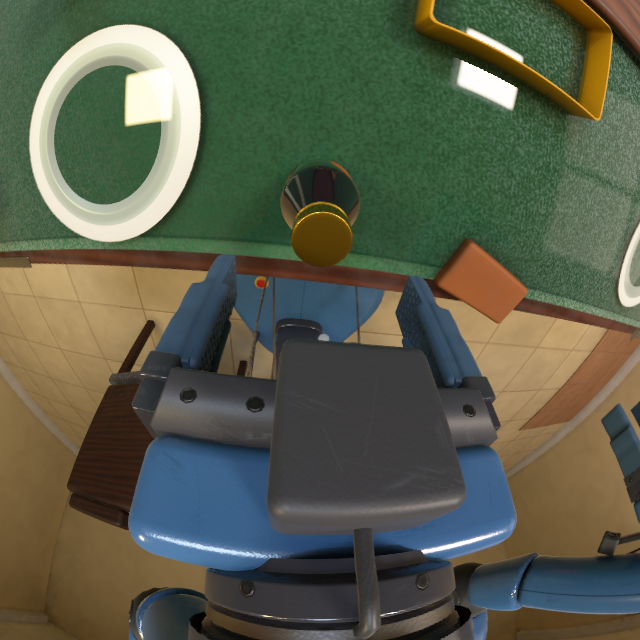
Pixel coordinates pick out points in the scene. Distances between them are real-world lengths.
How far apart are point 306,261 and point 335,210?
0.037 m

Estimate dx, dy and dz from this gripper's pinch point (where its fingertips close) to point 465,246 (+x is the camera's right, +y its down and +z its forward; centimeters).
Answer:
(16.5, -6.4, 13.0)

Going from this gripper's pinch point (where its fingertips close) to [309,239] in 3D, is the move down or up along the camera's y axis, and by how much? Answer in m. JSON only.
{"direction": "up", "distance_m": 0.029}

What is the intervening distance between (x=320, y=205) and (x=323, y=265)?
0.038m

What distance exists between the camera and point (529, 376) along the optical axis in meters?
1.796

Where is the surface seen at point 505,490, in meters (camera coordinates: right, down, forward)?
(0.048, 0.044, 0.053)

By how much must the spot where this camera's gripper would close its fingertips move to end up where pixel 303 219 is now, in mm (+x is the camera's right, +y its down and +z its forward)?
(-10, -39, 1)

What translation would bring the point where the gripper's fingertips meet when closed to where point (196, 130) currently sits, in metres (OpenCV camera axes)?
(-0.117, -0.159, 0.051)

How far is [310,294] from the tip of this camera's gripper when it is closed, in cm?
81.5

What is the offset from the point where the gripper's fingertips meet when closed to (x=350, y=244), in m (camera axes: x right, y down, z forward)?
(0.018, -0.027, 0.012)

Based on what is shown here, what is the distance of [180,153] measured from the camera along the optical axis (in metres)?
0.222

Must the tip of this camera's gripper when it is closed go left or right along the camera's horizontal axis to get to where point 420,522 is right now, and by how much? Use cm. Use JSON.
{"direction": "right", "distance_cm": 1.7}

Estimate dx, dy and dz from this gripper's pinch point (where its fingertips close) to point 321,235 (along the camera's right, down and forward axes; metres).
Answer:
(0.000, -0.031, 0.008)

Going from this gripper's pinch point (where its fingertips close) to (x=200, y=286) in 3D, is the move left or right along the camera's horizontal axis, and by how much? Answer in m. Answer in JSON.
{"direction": "left", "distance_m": 0.053}

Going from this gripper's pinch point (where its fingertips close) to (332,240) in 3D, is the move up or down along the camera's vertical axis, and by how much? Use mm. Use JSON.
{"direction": "up", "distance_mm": 29}

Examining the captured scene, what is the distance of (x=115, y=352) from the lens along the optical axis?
155.1cm

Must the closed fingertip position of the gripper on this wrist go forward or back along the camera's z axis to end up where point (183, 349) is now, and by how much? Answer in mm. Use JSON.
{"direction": "back", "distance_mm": 68}

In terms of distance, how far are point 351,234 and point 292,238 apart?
0.036m

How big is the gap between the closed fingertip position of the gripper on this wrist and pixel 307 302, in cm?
83.5

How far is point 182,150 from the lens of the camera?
0.721ft
